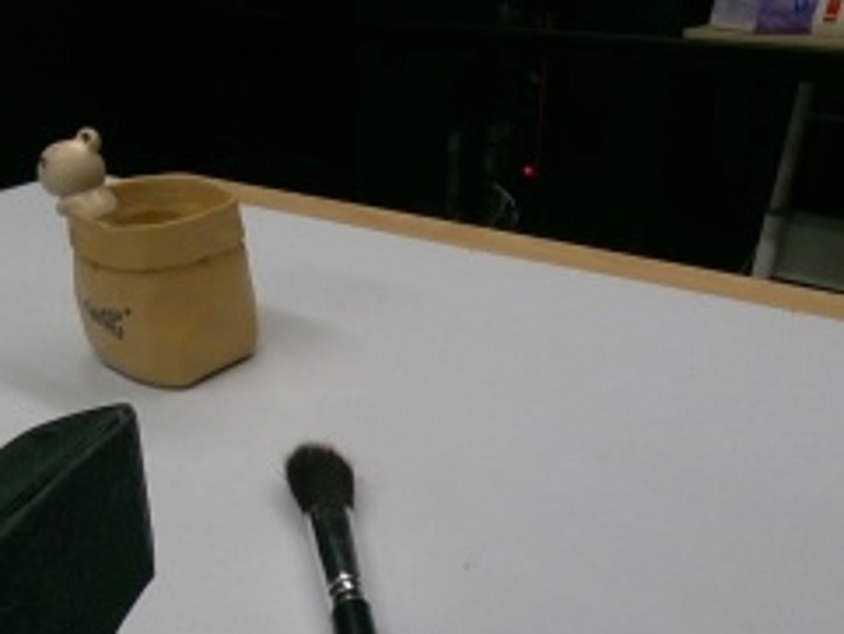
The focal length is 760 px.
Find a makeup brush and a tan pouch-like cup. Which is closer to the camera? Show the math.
Makeup brush: pixel (320, 481), depth ≈ 25.9 cm
Tan pouch-like cup: pixel (166, 306), depth ≈ 32.2 cm
Comparison: 25.9 < 32.2
Closer to the camera: makeup brush
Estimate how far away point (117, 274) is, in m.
0.316
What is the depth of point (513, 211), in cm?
199.9
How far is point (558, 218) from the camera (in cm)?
200.5
